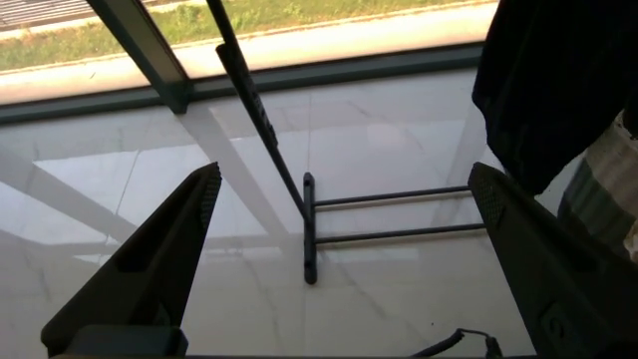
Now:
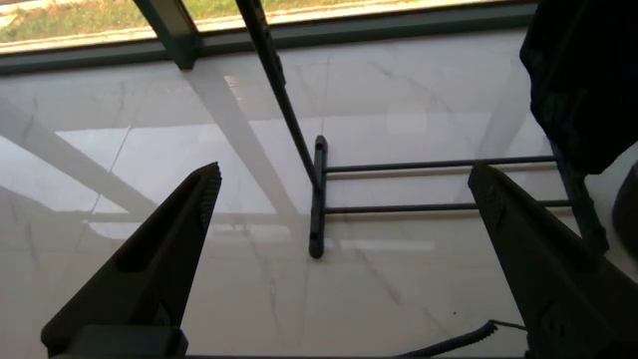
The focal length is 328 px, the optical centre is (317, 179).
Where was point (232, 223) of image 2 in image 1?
[234, 257]
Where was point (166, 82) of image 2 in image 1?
[162, 126]
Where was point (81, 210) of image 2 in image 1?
[91, 253]
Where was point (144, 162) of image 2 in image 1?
[147, 203]
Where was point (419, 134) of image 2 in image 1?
[393, 167]
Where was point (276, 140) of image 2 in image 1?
[268, 177]
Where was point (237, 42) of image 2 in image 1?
[226, 87]
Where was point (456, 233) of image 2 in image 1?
[429, 256]
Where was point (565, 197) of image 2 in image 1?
hidden
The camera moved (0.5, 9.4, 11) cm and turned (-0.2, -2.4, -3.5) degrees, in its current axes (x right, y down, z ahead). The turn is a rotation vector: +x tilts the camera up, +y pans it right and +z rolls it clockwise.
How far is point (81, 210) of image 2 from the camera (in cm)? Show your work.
Same point in image 1: (91, 253)
Lens distortion: small
Without the rotation = (91, 253) rotated by (0.2, 2.4, 3.5) degrees = (107, 237)
Disparity in y = 237 − 210 = 27 px
Pixels from centre = 237 − 179 = 58 px
Depth = (focal length × move down − pixels from centre × move ahead) ÷ disparity = (328 × 9.4 − 58 × 11) ÷ 27 = (3083.2 − 638) ÷ 27 = 2445.2 ÷ 27 = 90.6 cm
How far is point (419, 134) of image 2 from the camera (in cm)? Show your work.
Same point in image 1: (393, 167)
Lens distortion: small
Without the rotation = (393, 167) rotated by (0.2, 2.4, 3.5) degrees = (408, 171)
Disparity in y = 171 − 134 = 37 px
Pixels from centre = 171 − 179 = -8 px
Depth = (focal length × move down − pixels from centre × move ahead) ÷ disparity = (328 × 9.4 − (-8) × 11) ÷ 37 = (3083.2 − (-88)) ÷ 37 = 3171.2 ÷ 37 = 85.7 cm
